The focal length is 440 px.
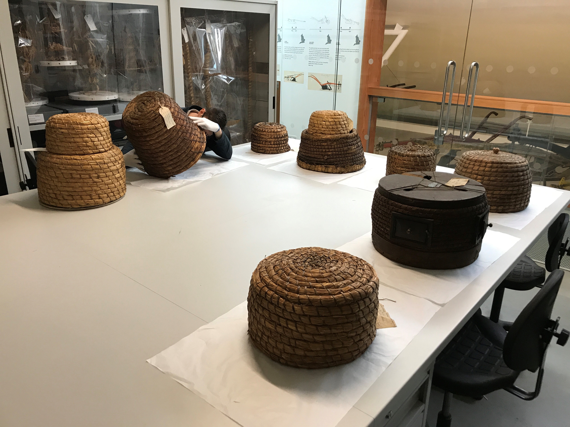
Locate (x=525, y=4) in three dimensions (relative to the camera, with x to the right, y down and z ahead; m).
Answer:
(1.65, -1.44, 3.05)

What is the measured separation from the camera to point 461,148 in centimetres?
349

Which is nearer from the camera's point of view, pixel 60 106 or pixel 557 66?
pixel 60 106

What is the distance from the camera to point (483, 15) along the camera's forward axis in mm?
3236

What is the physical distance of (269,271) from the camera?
0.93 metres

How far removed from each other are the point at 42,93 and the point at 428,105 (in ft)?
8.98

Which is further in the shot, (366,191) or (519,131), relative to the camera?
(519,131)

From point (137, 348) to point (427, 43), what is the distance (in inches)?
134

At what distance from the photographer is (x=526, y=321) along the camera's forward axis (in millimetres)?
1078

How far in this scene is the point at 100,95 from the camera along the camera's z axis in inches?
98.6

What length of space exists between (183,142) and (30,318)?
1.11 m

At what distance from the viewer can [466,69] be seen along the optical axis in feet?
11.0

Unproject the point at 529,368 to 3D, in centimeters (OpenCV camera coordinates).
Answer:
(64, 41, 117)

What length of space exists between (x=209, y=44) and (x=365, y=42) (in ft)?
4.79

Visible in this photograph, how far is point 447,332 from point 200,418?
58cm

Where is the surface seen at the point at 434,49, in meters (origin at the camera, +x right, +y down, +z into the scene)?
(1.19, -1.30, 3.53)

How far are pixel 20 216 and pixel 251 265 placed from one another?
0.96 metres

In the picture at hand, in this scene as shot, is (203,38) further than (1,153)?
Yes

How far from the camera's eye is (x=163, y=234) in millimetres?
1521

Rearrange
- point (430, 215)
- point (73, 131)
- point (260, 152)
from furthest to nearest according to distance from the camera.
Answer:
point (260, 152), point (73, 131), point (430, 215)

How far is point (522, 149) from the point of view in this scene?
3213mm

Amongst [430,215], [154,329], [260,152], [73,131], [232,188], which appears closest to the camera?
[154,329]

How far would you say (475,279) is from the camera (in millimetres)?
1251
